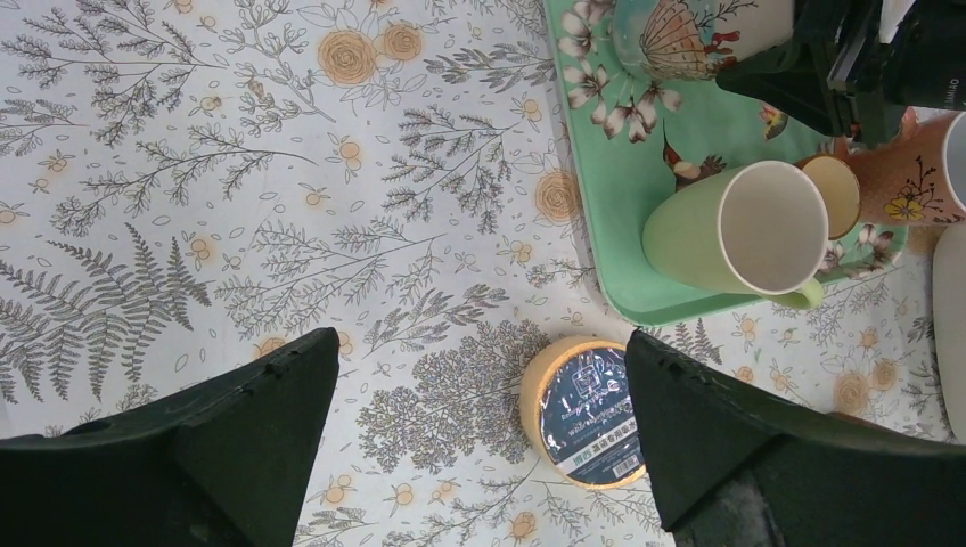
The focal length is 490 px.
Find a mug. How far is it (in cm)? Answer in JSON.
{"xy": [736, 233], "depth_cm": 35.5}
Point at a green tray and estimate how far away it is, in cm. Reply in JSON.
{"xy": [715, 125], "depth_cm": 40.4}
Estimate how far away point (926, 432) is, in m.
0.46
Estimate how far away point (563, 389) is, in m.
0.33
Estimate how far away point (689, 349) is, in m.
0.40
